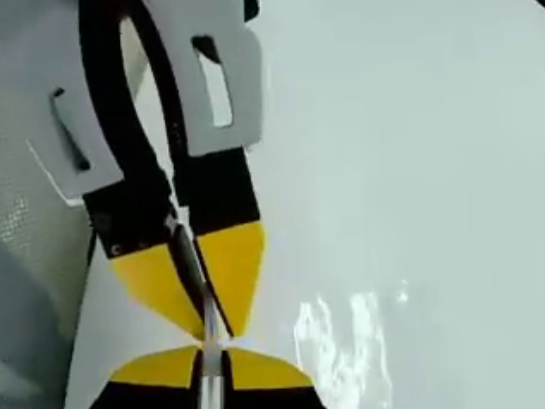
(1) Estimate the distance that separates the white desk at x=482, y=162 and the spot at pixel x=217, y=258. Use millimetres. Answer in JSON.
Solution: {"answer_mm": 347}
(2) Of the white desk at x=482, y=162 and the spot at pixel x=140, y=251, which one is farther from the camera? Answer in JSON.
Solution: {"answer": "white desk at x=482, y=162"}
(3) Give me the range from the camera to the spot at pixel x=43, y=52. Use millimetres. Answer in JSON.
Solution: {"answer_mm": 82}
